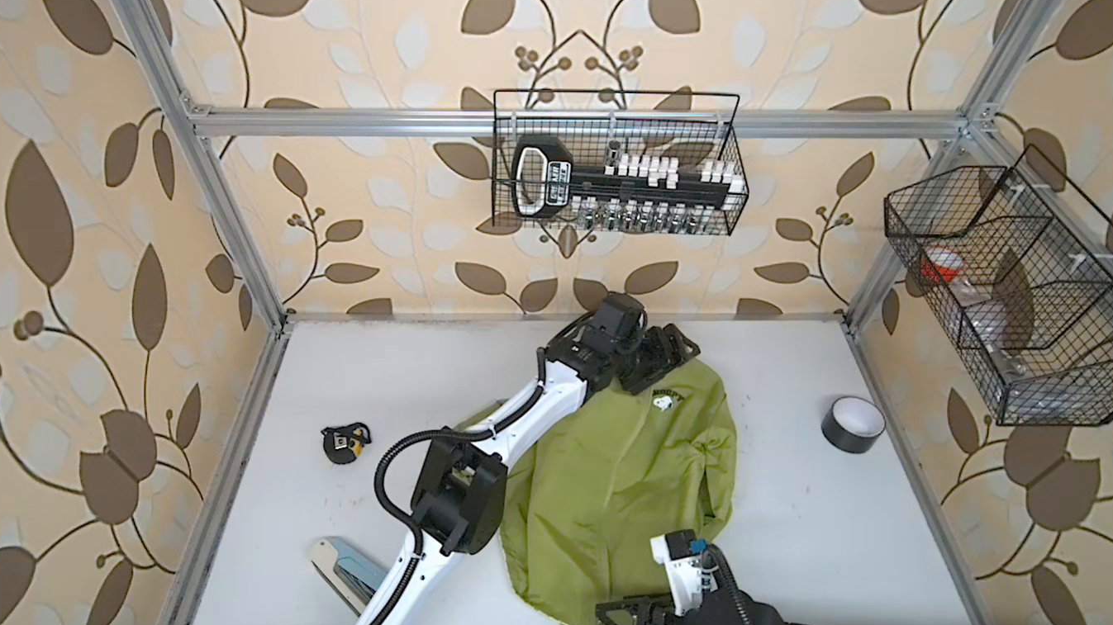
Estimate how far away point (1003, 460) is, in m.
0.894
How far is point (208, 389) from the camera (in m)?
1.026
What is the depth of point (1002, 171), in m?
0.829
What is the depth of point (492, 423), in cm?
69.7
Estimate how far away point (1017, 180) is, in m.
0.819
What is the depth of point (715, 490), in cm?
89.9
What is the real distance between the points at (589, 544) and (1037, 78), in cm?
93.2
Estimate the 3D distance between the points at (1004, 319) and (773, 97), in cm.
44.9
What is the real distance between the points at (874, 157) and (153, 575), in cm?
129.9
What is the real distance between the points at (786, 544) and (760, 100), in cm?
67.3
